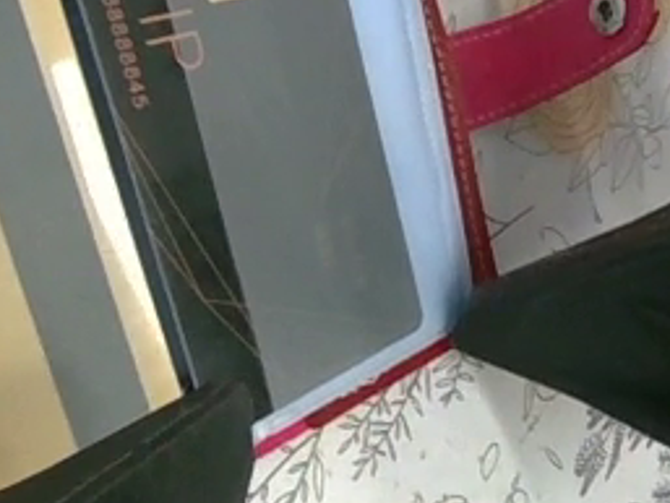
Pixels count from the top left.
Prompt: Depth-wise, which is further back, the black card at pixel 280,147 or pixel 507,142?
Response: Pixel 507,142.

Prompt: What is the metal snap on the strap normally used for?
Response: It is used to fasten the strap and keep the holder closed.

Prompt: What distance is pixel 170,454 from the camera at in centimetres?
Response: About 12.4 centimeters.

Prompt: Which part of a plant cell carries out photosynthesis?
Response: The chloroplast

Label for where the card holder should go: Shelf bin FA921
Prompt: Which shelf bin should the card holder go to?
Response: The card holder should go to shelf bin FA921.

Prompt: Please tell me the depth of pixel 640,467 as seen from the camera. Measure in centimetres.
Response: About 28.5 centimeters.

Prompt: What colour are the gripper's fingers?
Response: Black

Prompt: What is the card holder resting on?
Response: A surface with a plant-patterned print

